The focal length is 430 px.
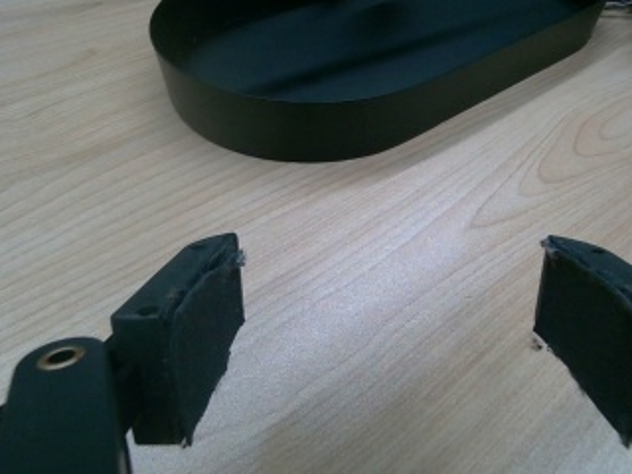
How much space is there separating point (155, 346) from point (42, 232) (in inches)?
5.04

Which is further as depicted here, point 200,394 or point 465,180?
point 465,180

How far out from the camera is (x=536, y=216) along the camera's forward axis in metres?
0.17

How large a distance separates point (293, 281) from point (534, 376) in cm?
8.4

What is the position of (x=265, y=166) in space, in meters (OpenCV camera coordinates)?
(-0.021, -0.030, 0.189)

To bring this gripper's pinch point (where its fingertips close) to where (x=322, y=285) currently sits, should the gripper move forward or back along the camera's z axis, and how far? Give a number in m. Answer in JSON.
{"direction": "forward", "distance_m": 0.038}

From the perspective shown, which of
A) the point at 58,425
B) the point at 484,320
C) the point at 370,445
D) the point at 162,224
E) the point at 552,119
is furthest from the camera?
the point at 552,119

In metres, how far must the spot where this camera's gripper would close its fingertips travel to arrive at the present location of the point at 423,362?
0.04

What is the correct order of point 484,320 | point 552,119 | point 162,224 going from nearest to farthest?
point 484,320, point 162,224, point 552,119

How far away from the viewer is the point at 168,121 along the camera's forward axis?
0.692 ft

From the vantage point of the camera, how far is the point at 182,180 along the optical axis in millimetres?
185

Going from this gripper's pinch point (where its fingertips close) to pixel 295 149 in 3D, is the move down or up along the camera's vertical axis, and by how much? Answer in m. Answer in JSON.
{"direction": "up", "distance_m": 0.045}

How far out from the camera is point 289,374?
0.13 m

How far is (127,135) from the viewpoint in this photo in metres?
0.20

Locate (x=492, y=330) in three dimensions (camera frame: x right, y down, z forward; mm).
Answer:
(58, 31, 137)

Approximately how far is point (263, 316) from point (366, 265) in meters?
0.04

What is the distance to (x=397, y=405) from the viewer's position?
0.12 metres

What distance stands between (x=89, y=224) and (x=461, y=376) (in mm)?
145

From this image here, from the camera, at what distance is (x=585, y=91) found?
22.6 centimetres

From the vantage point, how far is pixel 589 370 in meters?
0.08

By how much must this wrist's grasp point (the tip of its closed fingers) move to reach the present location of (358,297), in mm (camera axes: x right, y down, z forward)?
(-4, 13, 35)

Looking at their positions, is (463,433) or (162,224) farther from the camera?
(162,224)

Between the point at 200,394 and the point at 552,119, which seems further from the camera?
the point at 552,119

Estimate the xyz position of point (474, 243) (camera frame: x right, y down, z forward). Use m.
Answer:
(0.061, 0.003, 0.160)

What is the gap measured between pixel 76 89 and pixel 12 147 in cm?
4.8

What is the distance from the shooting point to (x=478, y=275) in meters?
0.15

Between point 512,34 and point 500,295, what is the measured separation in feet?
0.66
